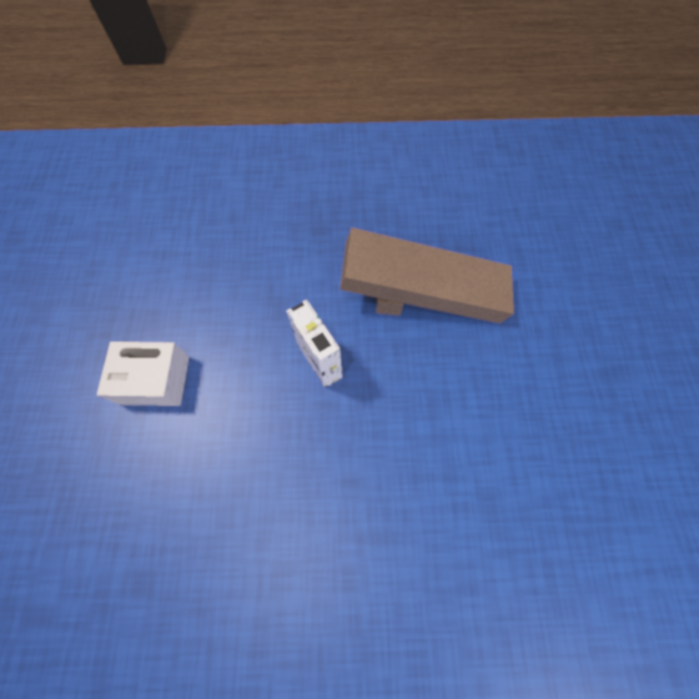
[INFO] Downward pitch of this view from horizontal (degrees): 69
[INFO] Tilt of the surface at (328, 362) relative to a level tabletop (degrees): 89
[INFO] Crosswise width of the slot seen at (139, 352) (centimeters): 1.2
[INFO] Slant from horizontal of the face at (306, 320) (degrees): 0
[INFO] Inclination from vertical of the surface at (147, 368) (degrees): 90
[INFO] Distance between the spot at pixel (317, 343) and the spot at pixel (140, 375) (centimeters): 20.1
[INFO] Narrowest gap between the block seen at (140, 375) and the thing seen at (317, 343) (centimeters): 13.2
